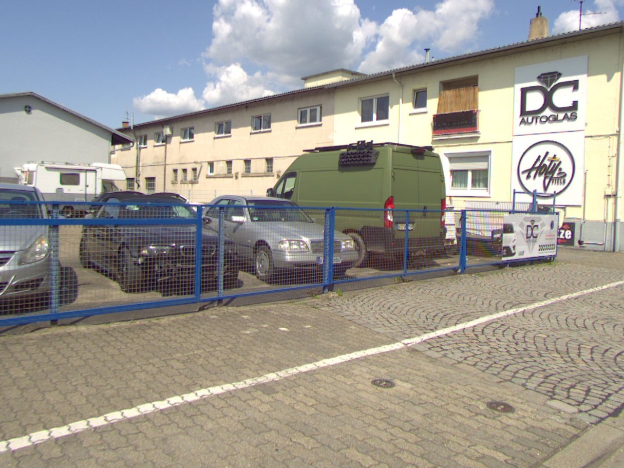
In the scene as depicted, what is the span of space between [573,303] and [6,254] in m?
7.53

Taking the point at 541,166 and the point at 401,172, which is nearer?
the point at 401,172

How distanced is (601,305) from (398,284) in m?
2.95

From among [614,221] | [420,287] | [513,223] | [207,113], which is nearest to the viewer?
[420,287]

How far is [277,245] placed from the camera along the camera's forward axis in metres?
8.46

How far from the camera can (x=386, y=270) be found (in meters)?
10.3

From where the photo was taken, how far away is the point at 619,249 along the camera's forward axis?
1749cm

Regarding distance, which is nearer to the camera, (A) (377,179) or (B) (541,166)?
(A) (377,179)

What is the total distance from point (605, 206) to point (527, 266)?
7877 millimetres

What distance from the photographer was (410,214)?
1067 centimetres

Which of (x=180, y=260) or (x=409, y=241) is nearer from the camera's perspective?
(x=180, y=260)

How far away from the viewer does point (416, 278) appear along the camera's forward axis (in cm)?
960

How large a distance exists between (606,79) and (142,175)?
34.6 metres

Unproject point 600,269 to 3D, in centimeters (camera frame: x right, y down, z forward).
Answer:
(653, 77, 1219)

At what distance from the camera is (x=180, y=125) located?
3779cm

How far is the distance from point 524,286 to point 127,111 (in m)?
54.6

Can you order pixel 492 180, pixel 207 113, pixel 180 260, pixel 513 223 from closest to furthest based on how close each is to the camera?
pixel 180 260
pixel 513 223
pixel 492 180
pixel 207 113

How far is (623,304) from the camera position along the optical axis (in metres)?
8.06

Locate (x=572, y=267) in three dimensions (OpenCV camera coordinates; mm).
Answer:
(5935, 730, 12215)

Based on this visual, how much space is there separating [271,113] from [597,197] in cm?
1811

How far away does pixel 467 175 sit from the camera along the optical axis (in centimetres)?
2206

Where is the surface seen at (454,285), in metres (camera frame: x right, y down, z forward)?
(2.40, 0.83, 8.93)

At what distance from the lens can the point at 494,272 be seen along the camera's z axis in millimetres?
10947
